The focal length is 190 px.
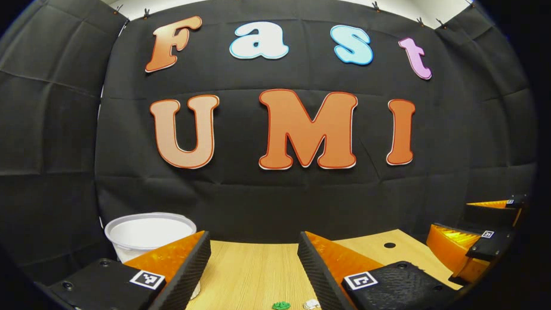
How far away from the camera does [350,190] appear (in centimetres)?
60.5

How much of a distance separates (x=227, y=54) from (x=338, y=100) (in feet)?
1.409

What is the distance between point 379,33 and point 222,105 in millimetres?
798

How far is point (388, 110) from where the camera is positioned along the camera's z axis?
23.11 inches

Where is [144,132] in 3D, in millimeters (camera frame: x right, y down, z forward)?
(-460, -87, 553)

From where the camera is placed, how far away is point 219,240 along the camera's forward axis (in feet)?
1.930

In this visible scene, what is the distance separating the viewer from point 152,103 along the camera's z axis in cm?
56.5

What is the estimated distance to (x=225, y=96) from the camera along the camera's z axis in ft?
1.851

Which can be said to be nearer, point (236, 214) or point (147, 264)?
point (147, 264)

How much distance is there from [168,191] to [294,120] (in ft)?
1.586

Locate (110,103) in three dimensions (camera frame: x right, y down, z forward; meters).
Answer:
(-0.684, -0.241, 0.550)

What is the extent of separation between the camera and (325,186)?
1.937ft

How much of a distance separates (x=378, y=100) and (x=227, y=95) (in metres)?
0.524

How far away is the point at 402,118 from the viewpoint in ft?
1.927

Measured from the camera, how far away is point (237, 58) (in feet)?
1.906

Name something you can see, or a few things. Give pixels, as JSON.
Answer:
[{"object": "bin", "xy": [148, 234]}, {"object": "wooden desk", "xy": [253, 269]}, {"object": "white scrap", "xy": [311, 304]}, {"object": "green scrap", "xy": [280, 306]}]

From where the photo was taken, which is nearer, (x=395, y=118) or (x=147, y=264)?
(x=147, y=264)
